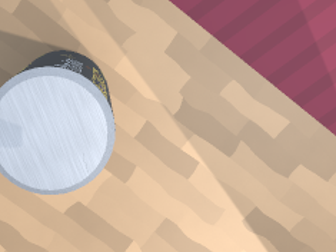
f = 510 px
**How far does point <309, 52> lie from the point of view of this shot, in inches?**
15.1 inches

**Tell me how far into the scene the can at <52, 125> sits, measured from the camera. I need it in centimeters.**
24.5 centimeters

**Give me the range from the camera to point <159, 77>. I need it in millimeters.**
371 millimeters

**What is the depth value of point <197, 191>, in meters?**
0.394 meters

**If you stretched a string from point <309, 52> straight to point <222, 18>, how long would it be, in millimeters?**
68 millimeters

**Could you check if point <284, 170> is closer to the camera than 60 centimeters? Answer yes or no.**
Yes

